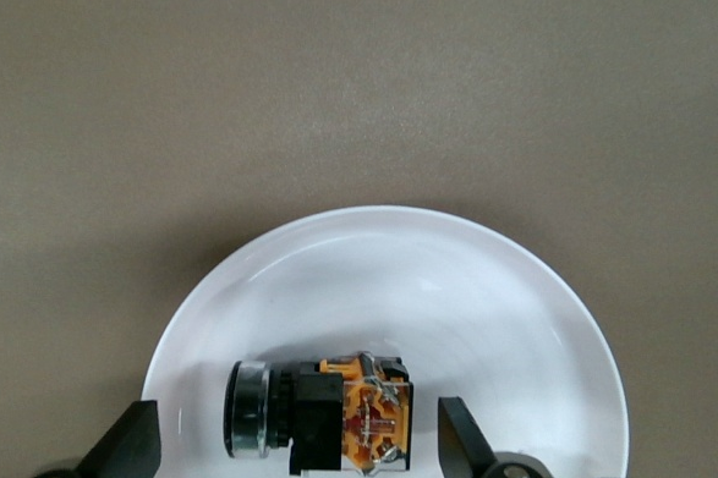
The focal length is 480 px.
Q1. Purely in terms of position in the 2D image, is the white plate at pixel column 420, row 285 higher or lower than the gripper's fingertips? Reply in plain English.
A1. The white plate at pixel column 420, row 285 is higher in the 2D image.

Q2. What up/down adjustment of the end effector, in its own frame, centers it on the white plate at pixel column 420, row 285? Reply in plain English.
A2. The up/down move of the end effector in its own frame that lines it up with the white plate at pixel column 420, row 285 is 3.7 cm up.

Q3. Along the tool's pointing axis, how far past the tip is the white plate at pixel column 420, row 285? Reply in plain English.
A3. Depth-wise, along the approach, the white plate at pixel column 420, row 285 lies in front of the fingers by 2.7 cm.

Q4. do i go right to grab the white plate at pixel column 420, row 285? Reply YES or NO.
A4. YES

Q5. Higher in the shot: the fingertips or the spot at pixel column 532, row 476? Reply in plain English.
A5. In the shot, the fingertips appear higher than the spot at pixel column 532, row 476.

